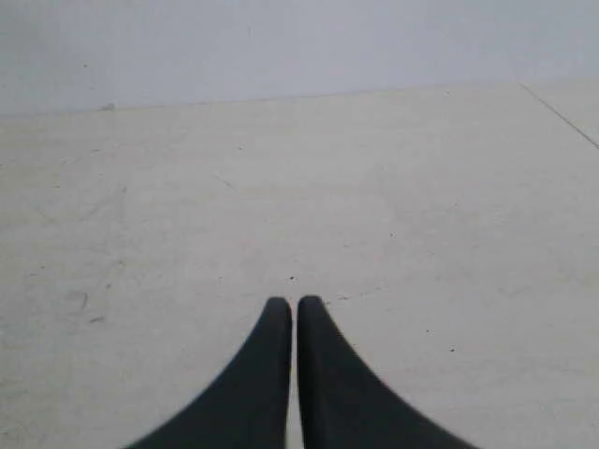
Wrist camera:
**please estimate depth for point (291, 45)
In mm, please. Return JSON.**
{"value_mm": 619}

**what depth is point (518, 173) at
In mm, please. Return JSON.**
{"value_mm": 483}

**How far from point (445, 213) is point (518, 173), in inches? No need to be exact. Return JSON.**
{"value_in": 4}

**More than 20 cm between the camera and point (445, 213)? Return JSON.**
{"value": true}

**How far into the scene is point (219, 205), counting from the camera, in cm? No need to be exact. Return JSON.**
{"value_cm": 46}

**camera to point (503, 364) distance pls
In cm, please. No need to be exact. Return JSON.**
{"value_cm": 30}

